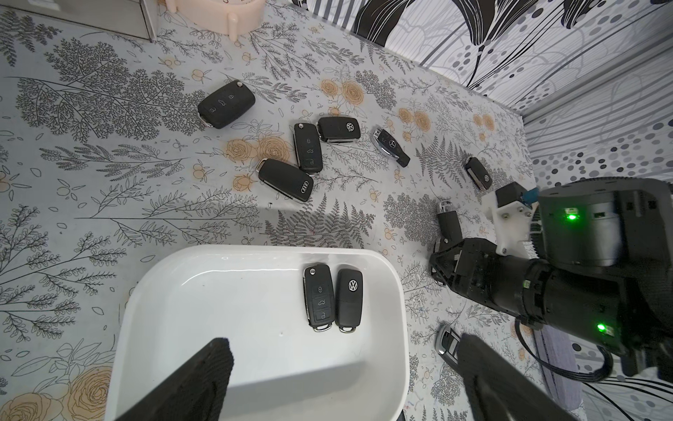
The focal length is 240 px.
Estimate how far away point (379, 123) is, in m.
0.401
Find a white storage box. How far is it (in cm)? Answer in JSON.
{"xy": [152, 291], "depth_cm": 18.4}
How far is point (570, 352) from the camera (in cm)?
43.5
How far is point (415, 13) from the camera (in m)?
0.425
